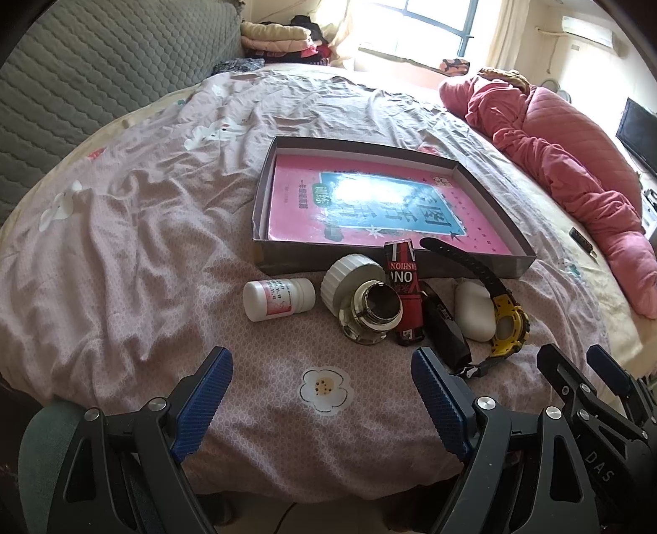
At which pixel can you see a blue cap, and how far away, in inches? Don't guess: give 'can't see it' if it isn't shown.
can't see it
Locate a white case and estimate the distance from the camera (inches). Don't guess: give 'can't see it' if it isn't shown.
[475, 307], 8.1 inches
